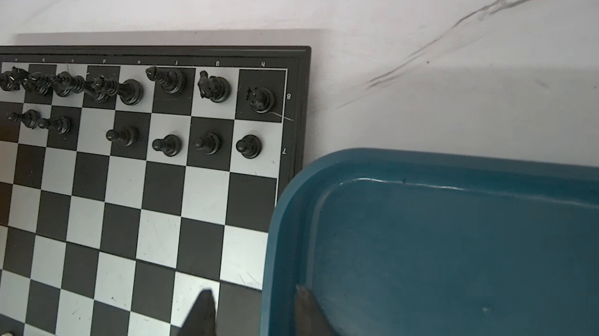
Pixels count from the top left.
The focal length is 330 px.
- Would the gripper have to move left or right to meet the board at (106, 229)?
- left
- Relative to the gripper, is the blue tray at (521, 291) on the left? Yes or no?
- no
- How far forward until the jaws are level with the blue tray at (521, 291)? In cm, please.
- approx. 6.4 centimetres
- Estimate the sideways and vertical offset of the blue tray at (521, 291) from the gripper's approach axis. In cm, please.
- right: 15.9 centimetres and down: 8.0 centimetres
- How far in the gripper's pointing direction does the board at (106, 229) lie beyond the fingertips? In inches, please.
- approx. 5.4 inches
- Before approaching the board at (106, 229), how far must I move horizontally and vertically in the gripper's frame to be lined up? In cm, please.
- left: 11.4 centimetres and down: 10.3 centimetres
